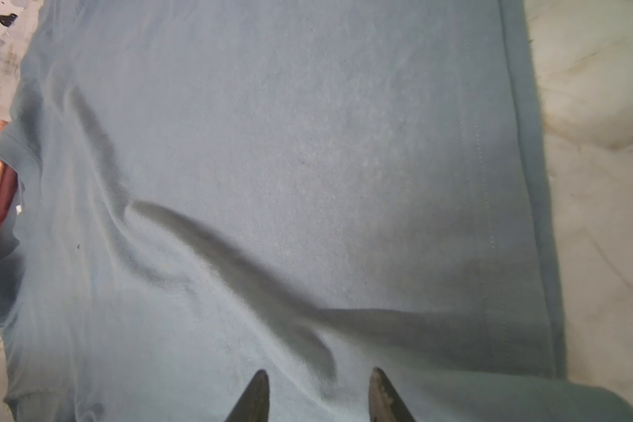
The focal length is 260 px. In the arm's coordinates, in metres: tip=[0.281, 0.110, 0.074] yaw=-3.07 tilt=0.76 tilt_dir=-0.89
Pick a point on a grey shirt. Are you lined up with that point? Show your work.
Grey shirt: at (274, 163)
Going straight down, the gripper lands at: (365, 345)
Error right in the image ≈ -0.059 m
Error up in the image ≈ 0.105 m
Image right, in the arm's axes = (cos(yaw), sin(yaw)) = (cos(-3.07), sin(-3.07)) = (-0.997, -0.072)
Image up, in the arm's axes = (-sin(yaw), cos(yaw)) = (0.072, -0.997)
Move = error right · image right + error up · image up = -0.059 · (-0.997, -0.072) + 0.105 · (0.072, -0.997) = (0.066, -0.100) m
Target = tip + move = (0.281, 0.110) + (0.066, -0.100) = (0.347, 0.010) m
Distance to move = √(0.066² + (-0.100)²) = 0.120 m
Lined up (within 0.02 m)? 0.120 ≥ 0.02, so no
